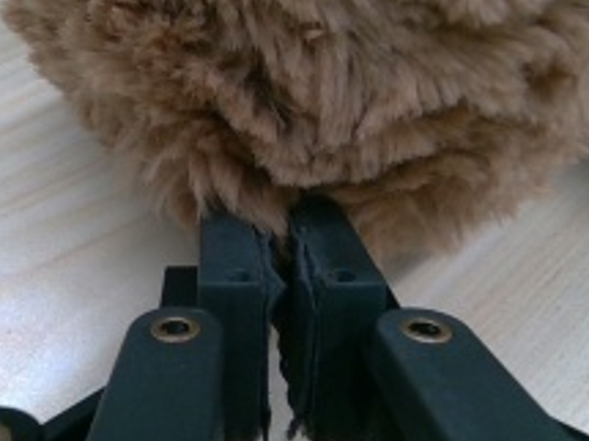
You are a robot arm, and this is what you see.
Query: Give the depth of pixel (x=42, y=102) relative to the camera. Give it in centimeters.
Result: around 15.7 cm
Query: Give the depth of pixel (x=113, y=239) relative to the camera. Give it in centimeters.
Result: around 13.5 cm
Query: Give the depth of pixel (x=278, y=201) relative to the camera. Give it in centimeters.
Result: around 9.6 cm
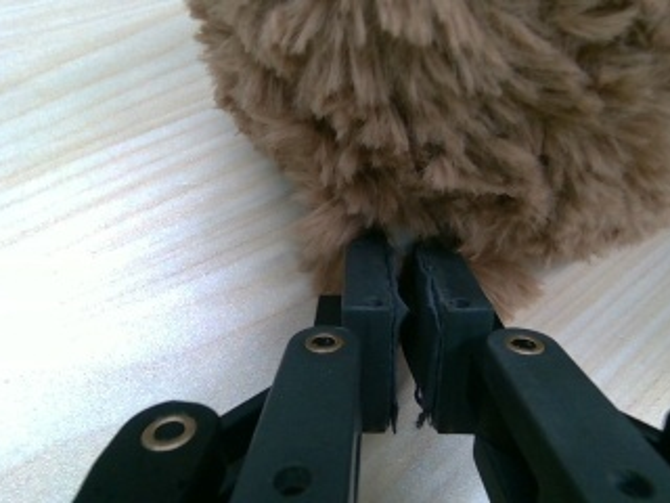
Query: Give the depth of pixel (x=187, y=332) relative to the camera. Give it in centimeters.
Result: around 10.7 cm
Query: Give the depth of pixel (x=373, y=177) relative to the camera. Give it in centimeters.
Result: around 8.8 cm
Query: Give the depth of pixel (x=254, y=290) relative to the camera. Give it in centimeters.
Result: around 11.4 cm
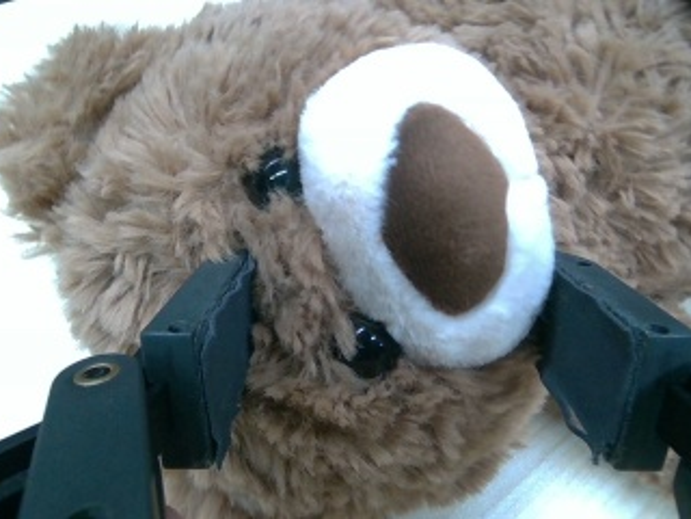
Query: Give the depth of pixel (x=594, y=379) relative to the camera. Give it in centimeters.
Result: around 7.5 cm
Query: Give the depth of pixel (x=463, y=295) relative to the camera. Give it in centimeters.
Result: around 8.6 cm
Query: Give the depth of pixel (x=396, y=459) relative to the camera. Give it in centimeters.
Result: around 9.0 cm
